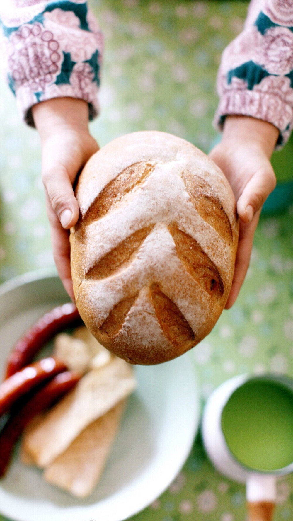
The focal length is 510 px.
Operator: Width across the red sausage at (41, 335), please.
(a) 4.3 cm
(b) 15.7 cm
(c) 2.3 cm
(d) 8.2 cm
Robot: c
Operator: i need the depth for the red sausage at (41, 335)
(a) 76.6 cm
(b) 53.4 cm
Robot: b
